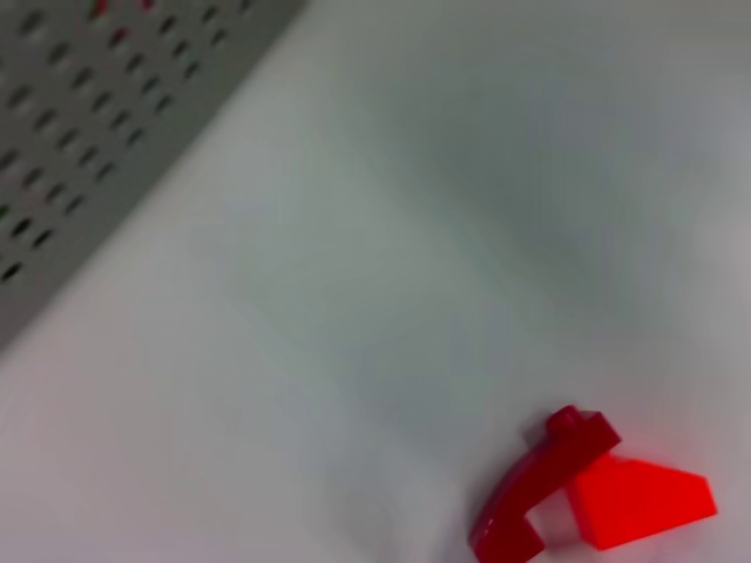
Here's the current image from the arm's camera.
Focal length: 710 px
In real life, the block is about 3 centimetres long.
